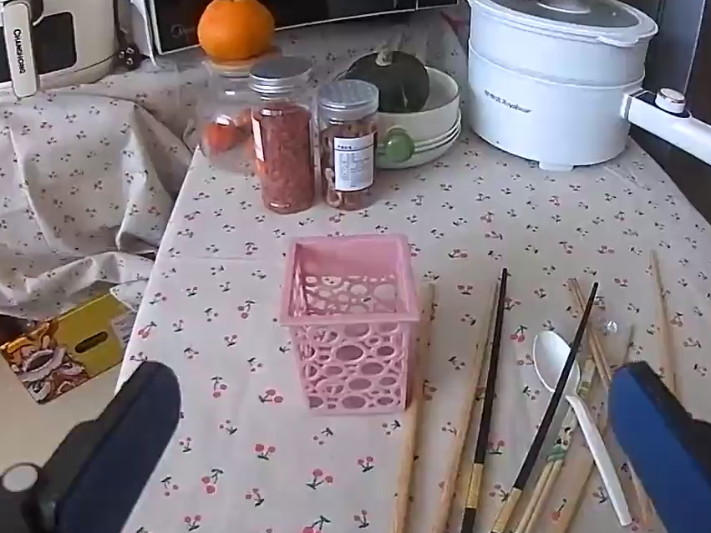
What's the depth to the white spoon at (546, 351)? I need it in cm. 37.5 cm
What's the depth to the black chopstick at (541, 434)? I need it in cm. 30.8 cm
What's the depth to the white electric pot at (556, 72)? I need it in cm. 50.8 cm
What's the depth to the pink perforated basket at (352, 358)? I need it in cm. 29.8 cm
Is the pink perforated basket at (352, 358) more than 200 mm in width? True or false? false
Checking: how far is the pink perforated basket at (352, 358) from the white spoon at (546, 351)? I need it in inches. 6.4 in
